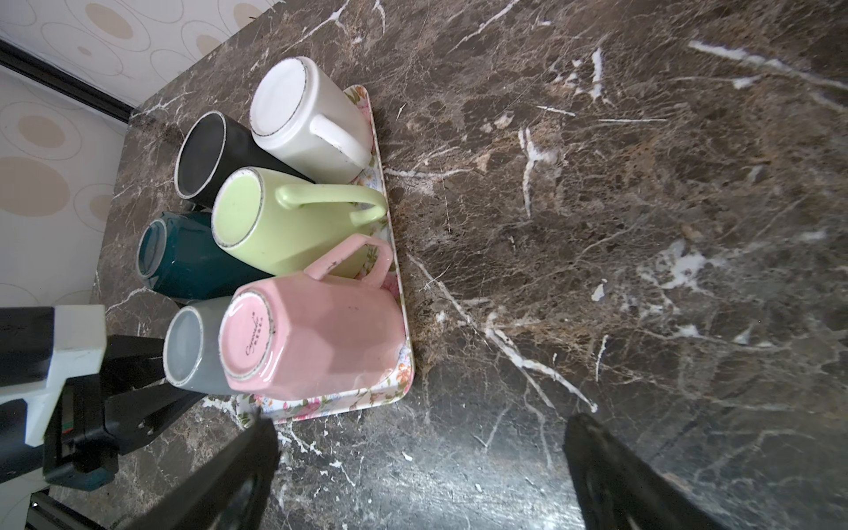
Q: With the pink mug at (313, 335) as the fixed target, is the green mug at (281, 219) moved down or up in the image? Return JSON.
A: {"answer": "down"}
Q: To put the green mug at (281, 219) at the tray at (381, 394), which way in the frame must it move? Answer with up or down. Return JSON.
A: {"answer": "down"}
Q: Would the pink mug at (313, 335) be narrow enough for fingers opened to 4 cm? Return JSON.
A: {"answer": false}
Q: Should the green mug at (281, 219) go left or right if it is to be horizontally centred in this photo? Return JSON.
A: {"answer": "right"}
